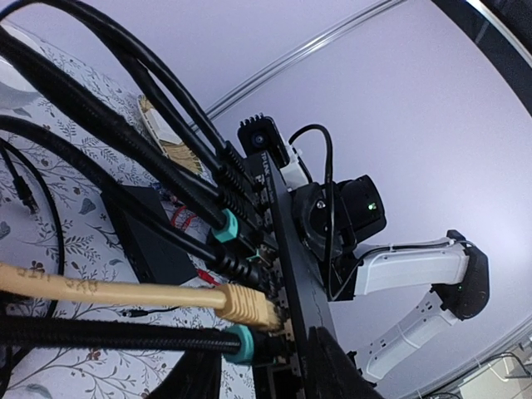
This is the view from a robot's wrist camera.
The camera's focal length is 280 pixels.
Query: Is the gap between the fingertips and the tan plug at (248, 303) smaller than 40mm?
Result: yep
